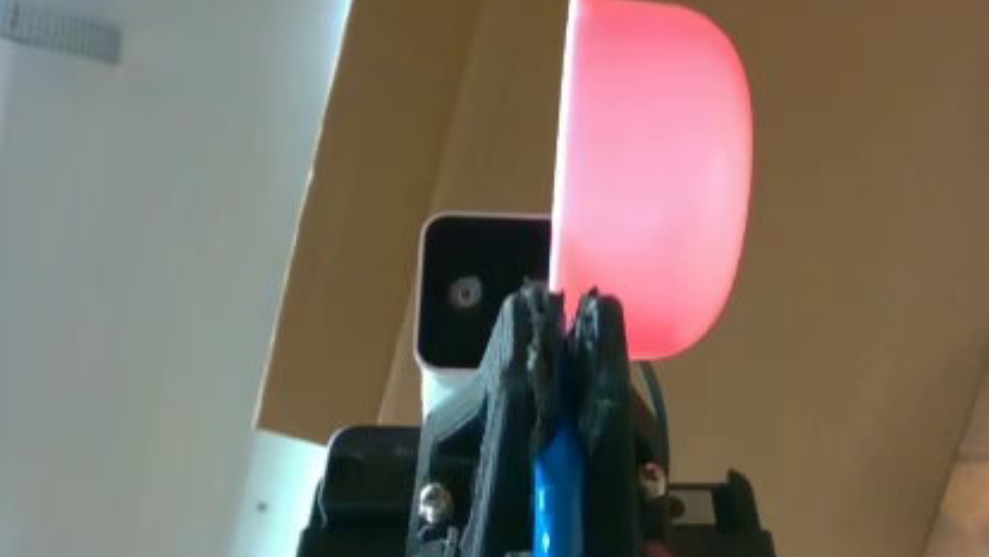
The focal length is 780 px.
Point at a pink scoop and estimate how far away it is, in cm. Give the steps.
Pixel: (653, 163)
Edges: (558, 168), (748, 183)
Size in the image = √((748 − 558)² + (183 − 168)²) = 191 px
Actual size ≈ 3.1 cm
Depth = focal length × actual size ÷ size in the image = 780 × 3.1 ÷ 191 = 12.7 cm
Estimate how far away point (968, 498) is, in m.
0.766
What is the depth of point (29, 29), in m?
1.976
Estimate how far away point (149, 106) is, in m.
2.066
